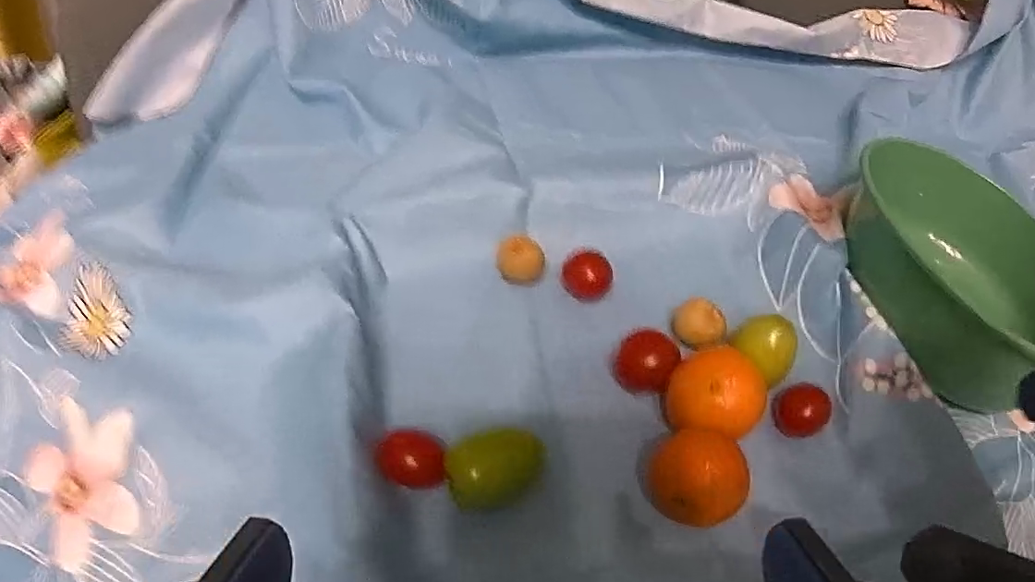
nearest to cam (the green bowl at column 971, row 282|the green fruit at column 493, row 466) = The green fruit.
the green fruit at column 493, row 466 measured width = 0.041 m.
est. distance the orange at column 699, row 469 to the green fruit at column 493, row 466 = 0.083 m.
